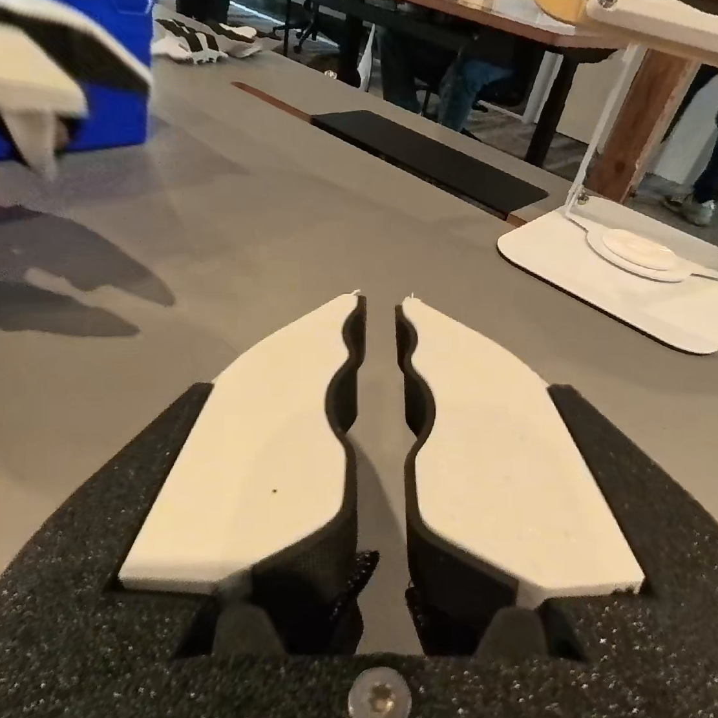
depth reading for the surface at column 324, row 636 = 6.4 inches
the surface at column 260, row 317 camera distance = 11.0 inches
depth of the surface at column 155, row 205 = 13.8 inches
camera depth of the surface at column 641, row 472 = 3.0 inches
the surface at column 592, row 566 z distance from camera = 2.5 inches
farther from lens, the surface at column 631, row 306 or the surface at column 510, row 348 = the surface at column 631, row 306
